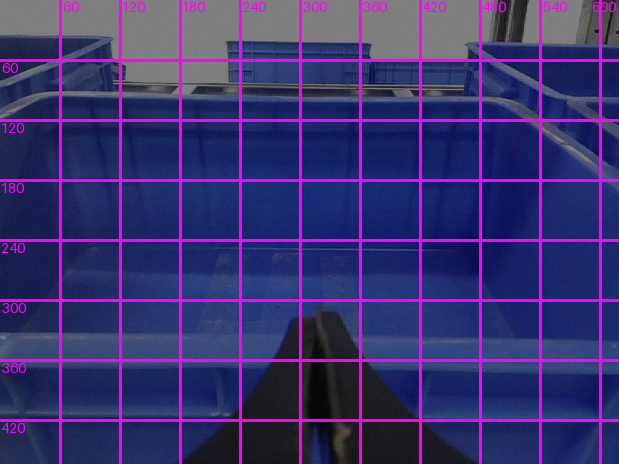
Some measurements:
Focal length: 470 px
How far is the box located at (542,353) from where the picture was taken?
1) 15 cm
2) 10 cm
1) 15 cm
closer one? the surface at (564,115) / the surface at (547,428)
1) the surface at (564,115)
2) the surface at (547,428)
2) the surface at (547,428)
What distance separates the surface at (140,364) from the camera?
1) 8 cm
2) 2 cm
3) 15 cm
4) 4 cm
3) 15 cm
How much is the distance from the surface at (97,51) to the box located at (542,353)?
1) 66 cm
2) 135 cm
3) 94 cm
1) 66 cm
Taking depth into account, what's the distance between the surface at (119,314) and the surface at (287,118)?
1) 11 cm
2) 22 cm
2) 22 cm
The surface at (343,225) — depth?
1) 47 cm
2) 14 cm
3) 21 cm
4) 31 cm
1) 47 cm
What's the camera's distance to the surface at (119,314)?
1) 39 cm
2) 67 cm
1) 39 cm
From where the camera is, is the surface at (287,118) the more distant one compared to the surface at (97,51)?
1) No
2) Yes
1) No
